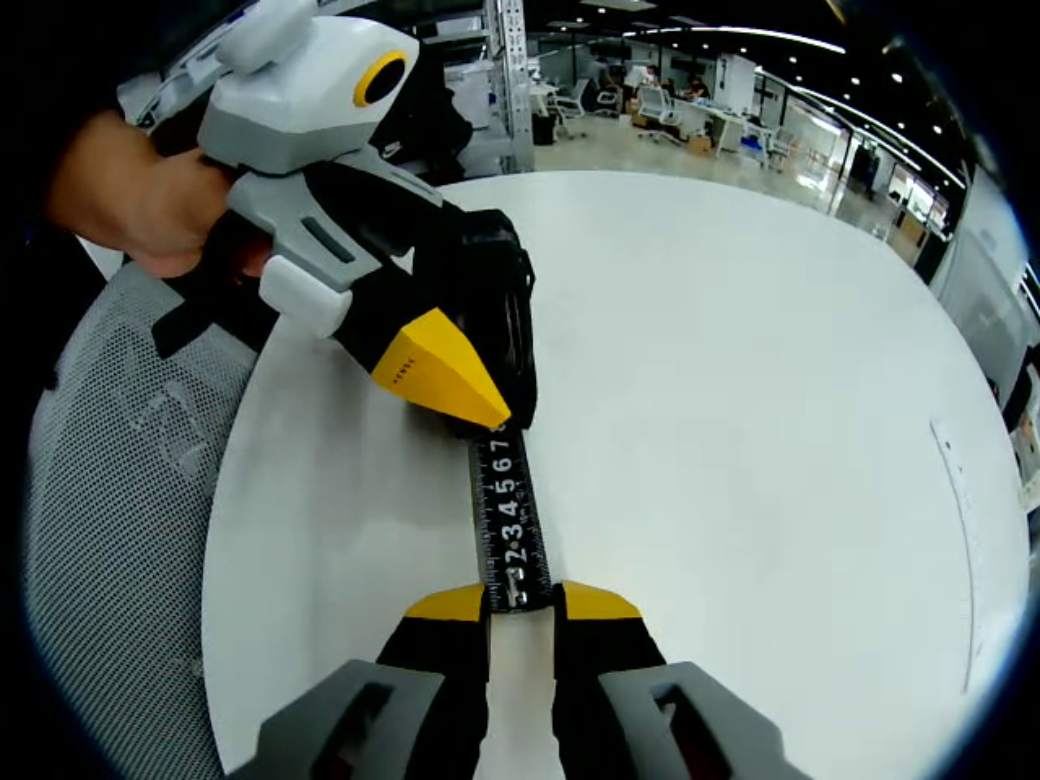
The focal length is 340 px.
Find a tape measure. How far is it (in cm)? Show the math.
Pixel: (511, 545)
Opposite edges: (477, 526), (537, 514)
Apparent size = sqrt((537 - 477)^2 + (526 - 514)^2) = 61 px
Real size ≈ 2.2 cm
Distance = focal length * real size / apparent size = 340 * 2.2 / 61 = 12.3 cm
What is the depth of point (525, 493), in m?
0.123
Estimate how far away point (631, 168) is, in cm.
226.6
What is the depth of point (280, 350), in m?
0.213
